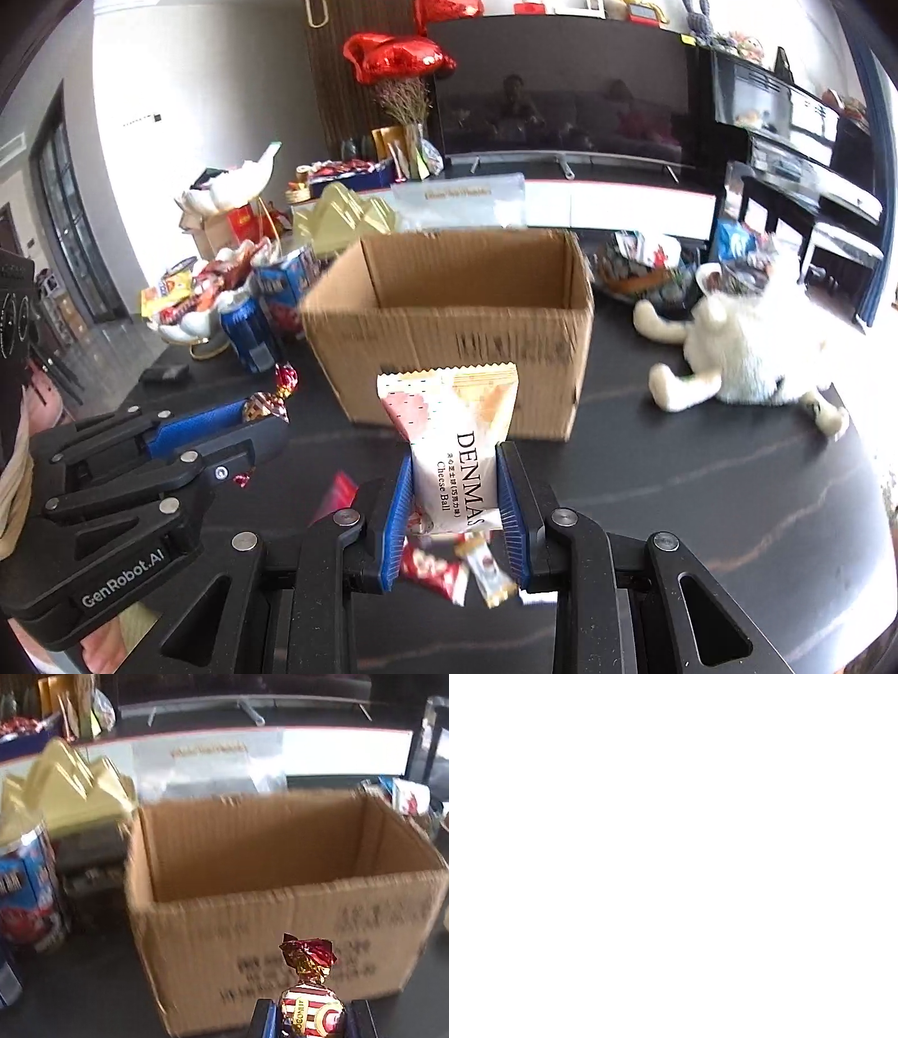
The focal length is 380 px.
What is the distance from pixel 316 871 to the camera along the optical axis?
412mm

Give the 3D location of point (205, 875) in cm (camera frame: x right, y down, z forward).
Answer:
(-1.9, 1.9, 39.4)

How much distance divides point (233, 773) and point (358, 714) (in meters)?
1.38

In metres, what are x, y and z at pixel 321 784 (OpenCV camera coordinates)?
(0.393, -0.305, 1.543)

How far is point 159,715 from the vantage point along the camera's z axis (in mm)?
1560

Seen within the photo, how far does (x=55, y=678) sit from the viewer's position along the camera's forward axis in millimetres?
1375

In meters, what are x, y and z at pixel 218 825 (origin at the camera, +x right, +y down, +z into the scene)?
(-0.006, -0.029, 0.366)

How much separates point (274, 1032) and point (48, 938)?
1.192ft

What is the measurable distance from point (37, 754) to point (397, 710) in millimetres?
1550

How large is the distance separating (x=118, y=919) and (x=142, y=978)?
0.289ft

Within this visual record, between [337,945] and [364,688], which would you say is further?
[364,688]

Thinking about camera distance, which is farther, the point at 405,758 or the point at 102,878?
the point at 405,758

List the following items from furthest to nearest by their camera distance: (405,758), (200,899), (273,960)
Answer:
(405,758) → (200,899) → (273,960)

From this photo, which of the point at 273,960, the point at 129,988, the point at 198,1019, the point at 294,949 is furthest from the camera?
the point at 129,988

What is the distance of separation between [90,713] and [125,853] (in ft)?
3.93

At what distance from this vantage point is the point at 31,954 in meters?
0.39

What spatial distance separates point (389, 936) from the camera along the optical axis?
0.27 meters

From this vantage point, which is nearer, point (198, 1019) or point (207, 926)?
point (207, 926)

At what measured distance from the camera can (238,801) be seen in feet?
1.17

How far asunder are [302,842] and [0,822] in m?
0.38

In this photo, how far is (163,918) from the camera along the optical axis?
0.23m

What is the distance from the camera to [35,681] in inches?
55.58

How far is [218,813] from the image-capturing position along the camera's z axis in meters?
0.36
